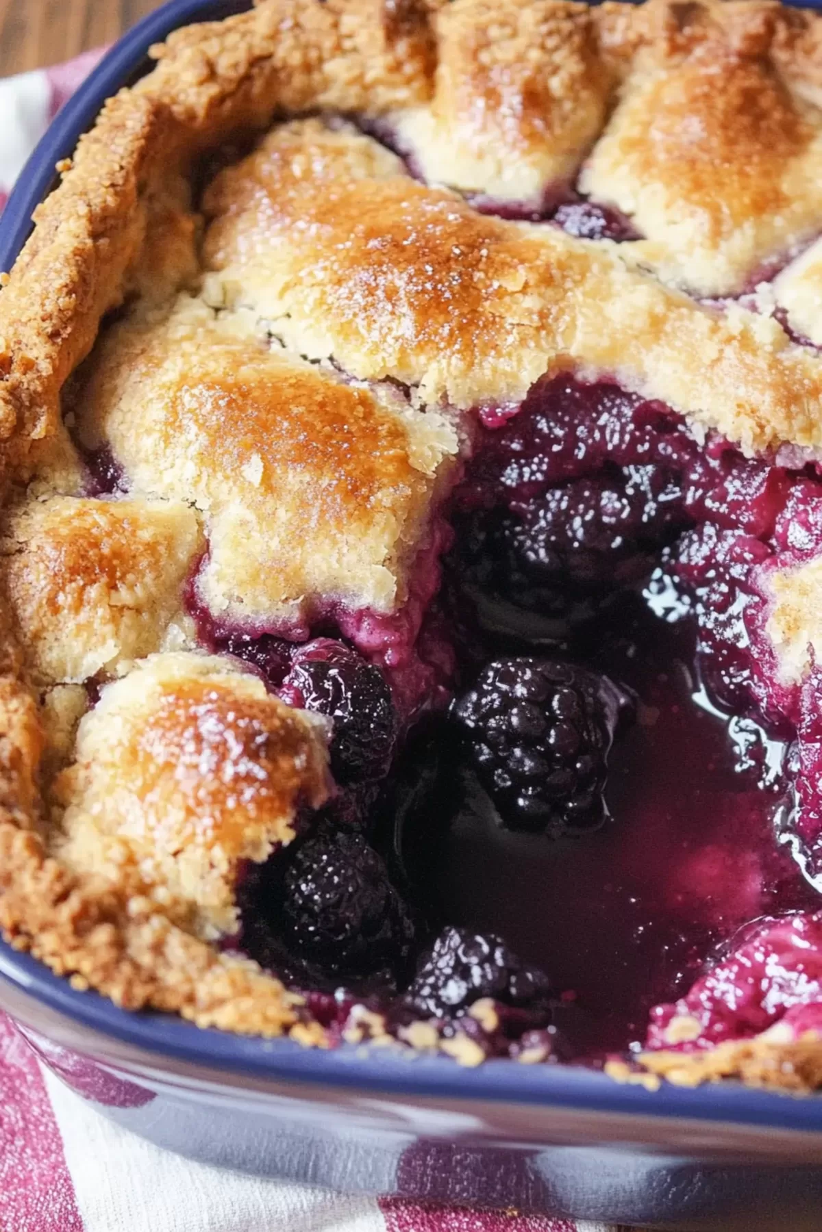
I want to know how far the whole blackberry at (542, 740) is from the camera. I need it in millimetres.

About 274 millimetres.

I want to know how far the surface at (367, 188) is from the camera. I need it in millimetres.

About 300 millimetres.

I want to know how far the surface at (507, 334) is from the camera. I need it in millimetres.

About 283 millimetres.

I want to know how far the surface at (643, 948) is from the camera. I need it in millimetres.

About 273 millimetres.

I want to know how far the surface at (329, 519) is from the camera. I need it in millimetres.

About 271 millimetres.

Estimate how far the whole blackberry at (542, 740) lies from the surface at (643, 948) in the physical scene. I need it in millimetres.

About 30 millimetres.

